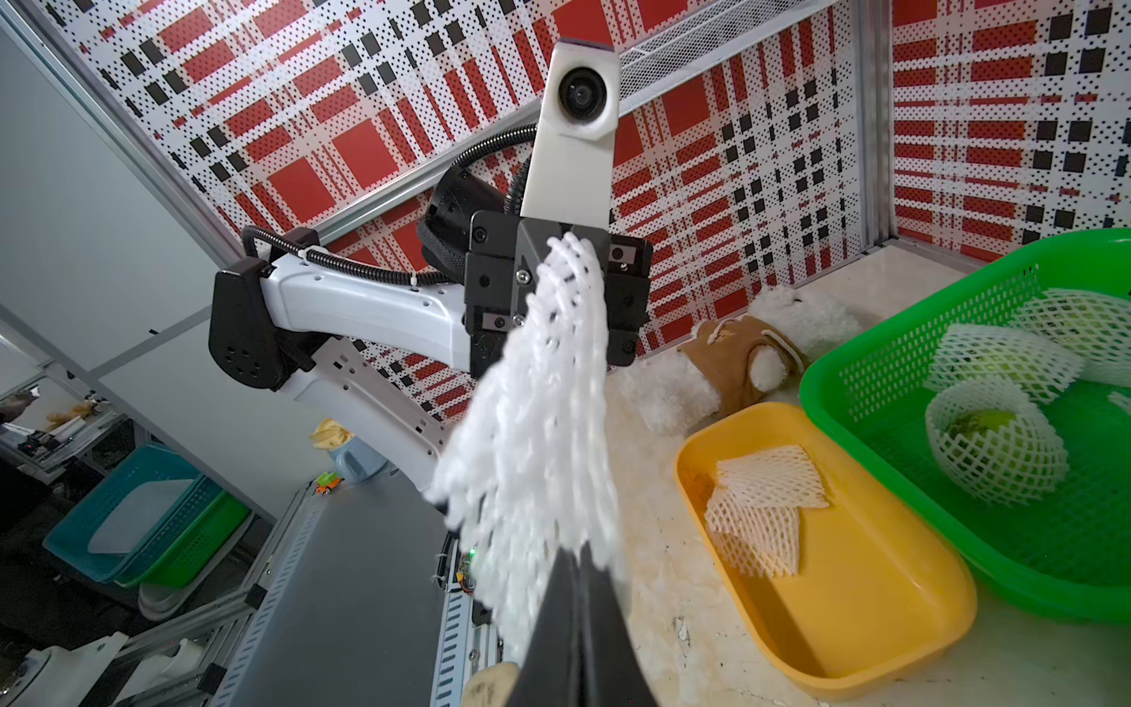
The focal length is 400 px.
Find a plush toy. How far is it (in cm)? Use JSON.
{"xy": [744, 354], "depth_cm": 50.8}
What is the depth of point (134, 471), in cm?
106.7
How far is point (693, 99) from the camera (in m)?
0.618
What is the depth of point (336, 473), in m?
0.868
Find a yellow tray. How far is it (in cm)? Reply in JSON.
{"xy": [877, 602], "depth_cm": 34.0}
